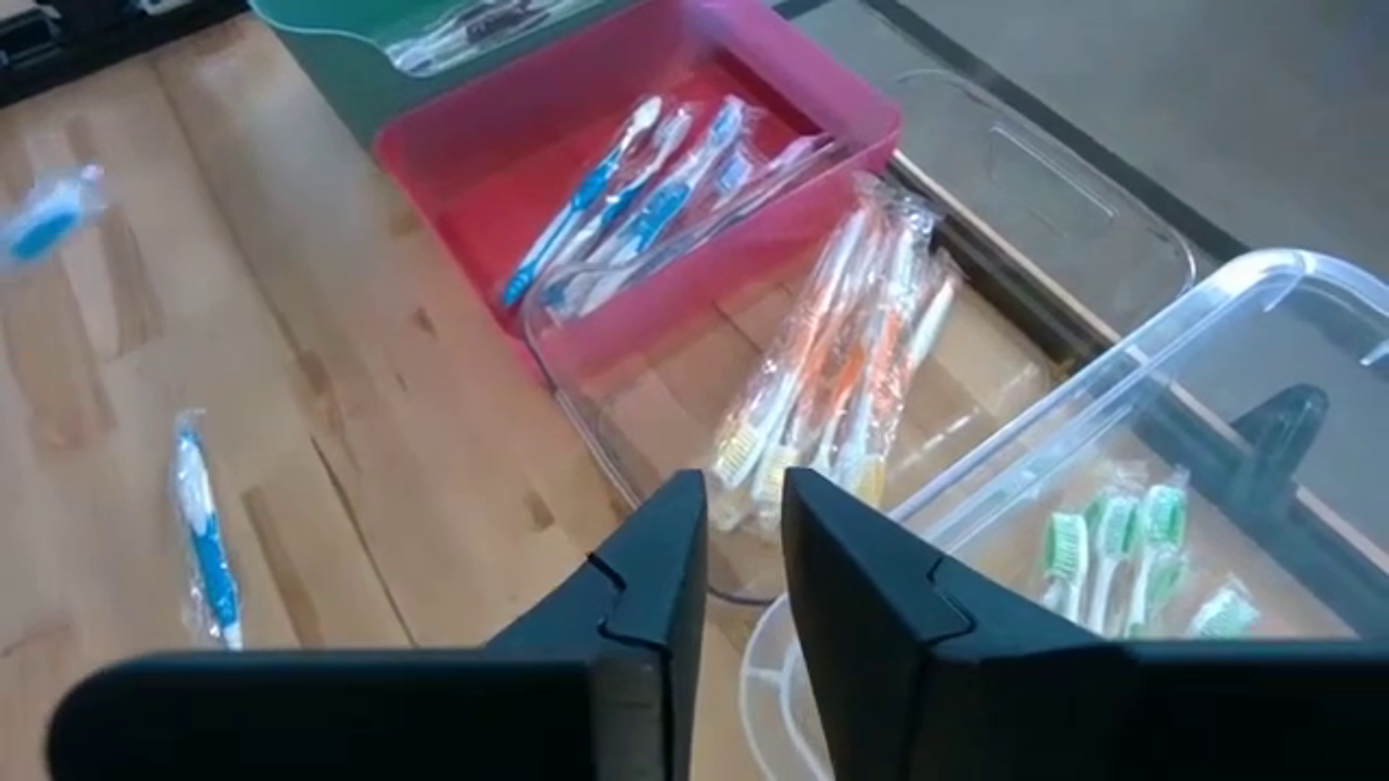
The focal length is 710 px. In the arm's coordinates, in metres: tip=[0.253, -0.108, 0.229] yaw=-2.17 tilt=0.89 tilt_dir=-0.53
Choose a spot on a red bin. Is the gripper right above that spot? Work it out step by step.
Red bin: pixel (650, 176)
Where the gripper would land: (760, 628)
Error right in the image ≈ -0.056 m
Error up in the image ≈ 0.300 m
Image right, in the arm's axes = (cos(yaw), sin(yaw)) = (cos(-2.17), sin(-2.17)) = (-0.564, -0.826)
Image up, in the arm's axes = (-sin(yaw), cos(yaw)) = (0.826, -0.564)
Move = error right · image right + error up · image up = -0.056 · (-0.564, -0.826) + 0.300 · (0.826, -0.564) = (0.279, -0.123) m
Target = tip + move = (0.253, -0.108) + (0.279, -0.123) = (0.532, -0.231) m
Distance to move = √(0.279² + (-0.123)²) = 0.305 m
Lined up (within 0.02 m)? 0.305 ≥ 0.02, so no
